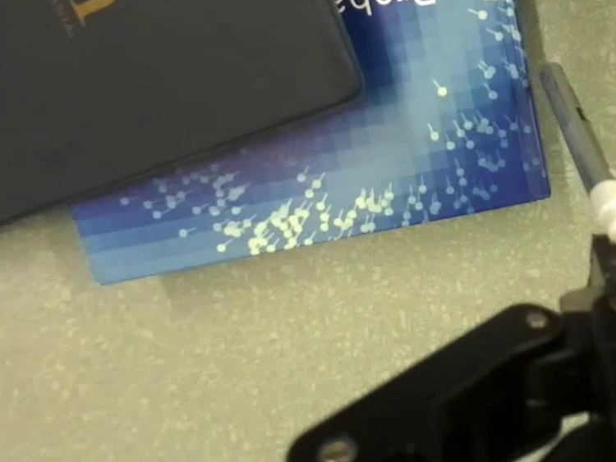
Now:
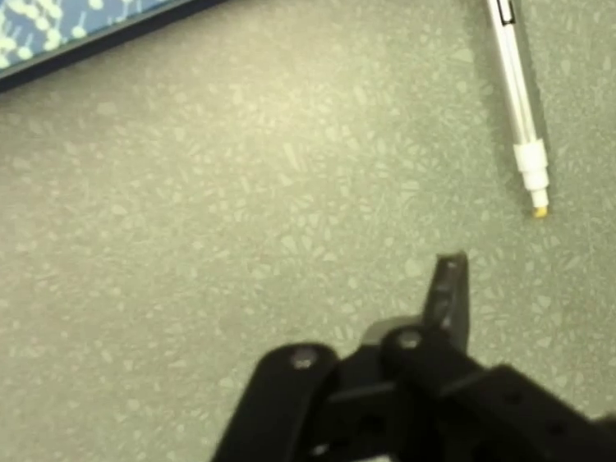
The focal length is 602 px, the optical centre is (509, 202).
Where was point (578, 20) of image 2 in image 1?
hidden
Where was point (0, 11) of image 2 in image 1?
[264, 223]
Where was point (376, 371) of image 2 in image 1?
on the gripper
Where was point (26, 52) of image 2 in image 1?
[272, 248]
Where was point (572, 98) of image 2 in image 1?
hidden
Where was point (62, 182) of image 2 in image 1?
[241, 311]
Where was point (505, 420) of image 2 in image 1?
on the gripper
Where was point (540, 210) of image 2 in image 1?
hidden
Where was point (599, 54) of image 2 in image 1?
out of view
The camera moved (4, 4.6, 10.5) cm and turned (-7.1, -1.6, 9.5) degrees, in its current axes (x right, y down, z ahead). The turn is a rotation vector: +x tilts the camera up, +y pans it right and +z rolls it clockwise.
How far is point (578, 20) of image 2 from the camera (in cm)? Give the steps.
Match in image 1: hidden, so can't triangulate
Depth by eye ≈ 20.9 cm
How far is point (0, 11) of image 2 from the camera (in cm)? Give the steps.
Match in image 1: (264, 223)
Lens distortion: small
Corrected for the turn = (264, 223) rotated by (7.1, 1.6, -9.5) degrees = (284, 187)
Parallax in x = 284 - 0 = 284 px
Pixels from centre = 284 - 509 = -225 px
Depth = (focal length * move right - pixels from centre * move ahead) / parallax = (602 * 4 - (-225) * 10.5) / 284 = (2408 - (-2362.5)) / 284 = 4770.5 / 284 = 16.8 cm
